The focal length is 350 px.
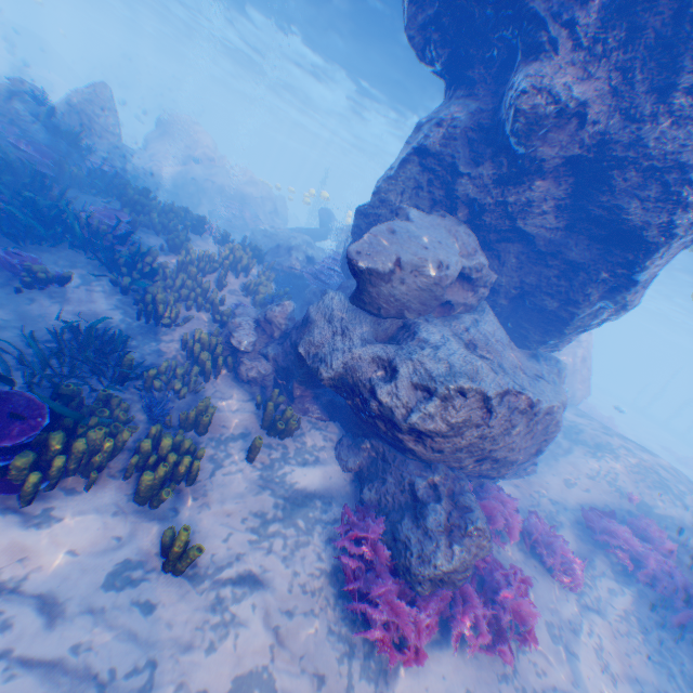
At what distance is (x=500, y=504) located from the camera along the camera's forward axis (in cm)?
811

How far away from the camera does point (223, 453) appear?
625 centimetres

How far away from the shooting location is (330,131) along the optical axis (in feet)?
140

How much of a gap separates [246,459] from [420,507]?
3194 millimetres

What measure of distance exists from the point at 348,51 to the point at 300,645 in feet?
86.1

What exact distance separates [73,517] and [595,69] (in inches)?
404

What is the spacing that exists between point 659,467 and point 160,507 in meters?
16.1

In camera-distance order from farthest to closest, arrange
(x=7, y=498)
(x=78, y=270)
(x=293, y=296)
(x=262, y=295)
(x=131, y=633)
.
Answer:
(x=293, y=296)
(x=262, y=295)
(x=78, y=270)
(x=7, y=498)
(x=131, y=633)

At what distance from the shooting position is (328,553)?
5.45m

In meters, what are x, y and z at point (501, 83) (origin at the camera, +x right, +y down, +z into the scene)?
(3.22, -5.44, 7.18)

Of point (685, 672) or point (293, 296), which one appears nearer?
point (685, 672)

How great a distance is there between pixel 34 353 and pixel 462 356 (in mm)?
7571

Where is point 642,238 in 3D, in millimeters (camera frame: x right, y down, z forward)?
(5565, -2025, 6512)

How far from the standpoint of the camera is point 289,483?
6.27m

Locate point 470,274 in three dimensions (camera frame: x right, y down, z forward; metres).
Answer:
(2.71, -1.57, 7.56)

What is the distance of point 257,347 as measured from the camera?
8.09 m

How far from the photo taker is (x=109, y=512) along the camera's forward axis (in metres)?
4.48

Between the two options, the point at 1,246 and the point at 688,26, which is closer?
the point at 688,26

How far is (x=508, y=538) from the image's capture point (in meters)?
7.81

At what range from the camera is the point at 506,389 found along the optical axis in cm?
607

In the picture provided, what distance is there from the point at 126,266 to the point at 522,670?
11240mm

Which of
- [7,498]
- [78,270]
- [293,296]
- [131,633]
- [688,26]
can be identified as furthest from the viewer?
[293,296]

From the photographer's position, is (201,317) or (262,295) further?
(262,295)
